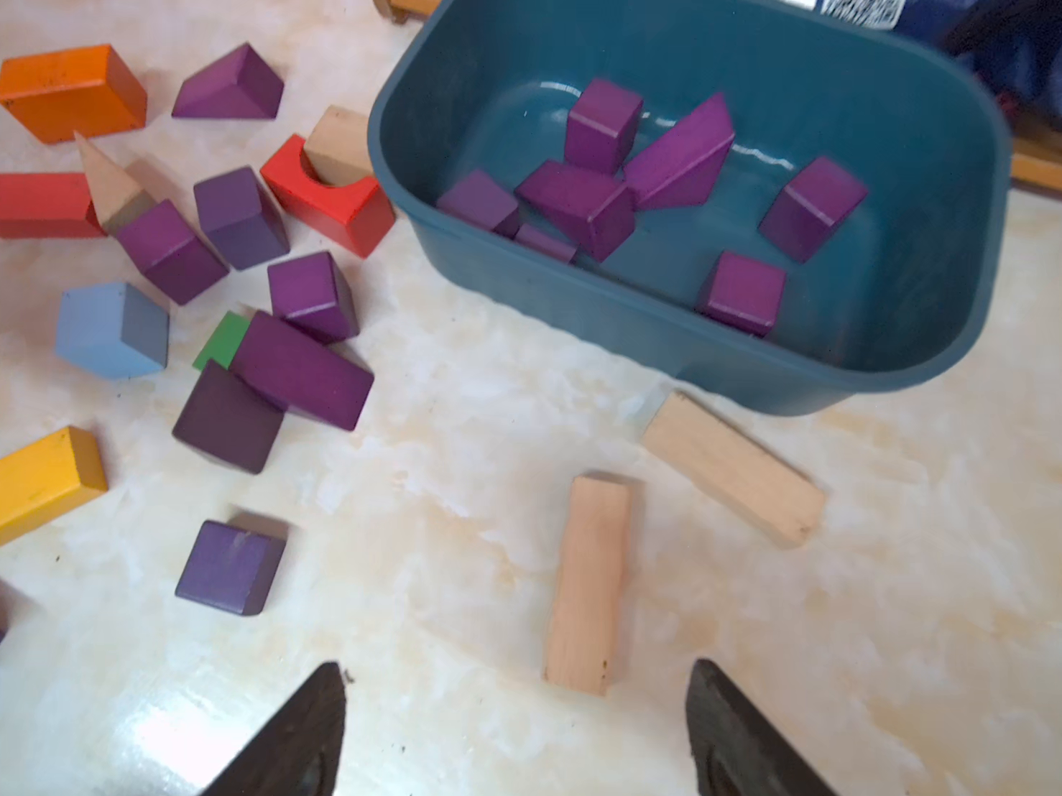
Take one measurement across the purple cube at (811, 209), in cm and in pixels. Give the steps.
True size: about 3.0 cm
Edge pixels: (785, 185), (835, 230)
Size in pixels = sqrt((835 - 785)^2 + (230 - 185)^2) = 67 px
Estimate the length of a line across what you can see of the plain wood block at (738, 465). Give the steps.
True size: about 2.9 cm
Edge pixels: (716, 499), (755, 442)
Size in pixels = sqrt((755 - 716)^2 + (499 - 442)^2) = 69 px
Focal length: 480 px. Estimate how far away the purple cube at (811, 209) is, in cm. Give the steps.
Depth = focal length * true size / size in pixels = 480 * 3.0 / 67 = 21.5 cm
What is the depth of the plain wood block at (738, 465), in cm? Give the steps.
Depth = focal length * true size / size in pixels = 480 * 2.9 / 69 = 20.2 cm
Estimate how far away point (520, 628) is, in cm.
20.0
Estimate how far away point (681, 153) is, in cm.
24.1
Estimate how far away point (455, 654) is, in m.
0.197
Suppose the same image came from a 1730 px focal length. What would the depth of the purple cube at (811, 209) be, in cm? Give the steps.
Depth = focal length * true size / size in pixels = 1730 * 3.0 / 67 = 77.5 cm
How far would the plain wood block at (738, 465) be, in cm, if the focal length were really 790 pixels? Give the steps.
Depth = focal length * true size / size in pixels = 790 * 2.9 / 69 = 33.2 cm
